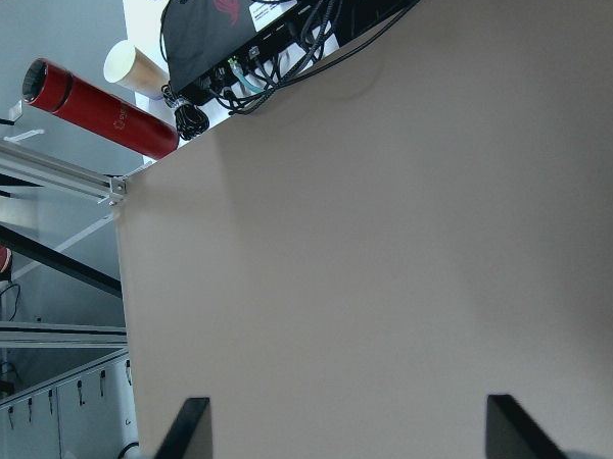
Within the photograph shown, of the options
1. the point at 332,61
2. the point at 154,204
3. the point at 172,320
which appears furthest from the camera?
the point at 154,204

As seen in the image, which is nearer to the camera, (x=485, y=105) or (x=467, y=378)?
(x=467, y=378)

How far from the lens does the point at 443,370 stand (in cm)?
44.0

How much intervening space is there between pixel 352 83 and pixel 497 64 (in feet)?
0.535

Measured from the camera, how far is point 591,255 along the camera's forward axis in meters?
0.407

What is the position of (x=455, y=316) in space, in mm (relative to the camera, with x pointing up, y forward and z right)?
(-83, 449, 141)

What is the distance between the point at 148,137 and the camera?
0.695 metres

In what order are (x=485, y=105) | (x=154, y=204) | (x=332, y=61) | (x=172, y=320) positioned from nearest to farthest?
(x=485, y=105) < (x=332, y=61) < (x=172, y=320) < (x=154, y=204)

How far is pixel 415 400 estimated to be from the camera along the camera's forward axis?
0.446 meters

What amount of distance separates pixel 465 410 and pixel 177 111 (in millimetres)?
540

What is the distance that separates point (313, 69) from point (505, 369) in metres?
0.403

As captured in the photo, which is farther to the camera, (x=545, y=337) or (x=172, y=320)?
(x=172, y=320)

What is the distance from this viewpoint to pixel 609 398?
1.205ft

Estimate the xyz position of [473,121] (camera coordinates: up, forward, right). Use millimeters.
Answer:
(111, 492, 173)

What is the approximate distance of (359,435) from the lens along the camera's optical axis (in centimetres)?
46.6

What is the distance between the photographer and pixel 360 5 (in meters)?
0.556

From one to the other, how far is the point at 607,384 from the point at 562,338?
46 mm

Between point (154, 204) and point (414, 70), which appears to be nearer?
point (414, 70)

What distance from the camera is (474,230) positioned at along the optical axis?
0.462 meters

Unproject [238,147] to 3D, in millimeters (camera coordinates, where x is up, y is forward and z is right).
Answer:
(112, 650, -93)

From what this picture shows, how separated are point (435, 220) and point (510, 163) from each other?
0.294 feet

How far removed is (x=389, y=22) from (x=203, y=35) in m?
0.258

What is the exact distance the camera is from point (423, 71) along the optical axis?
53.4cm
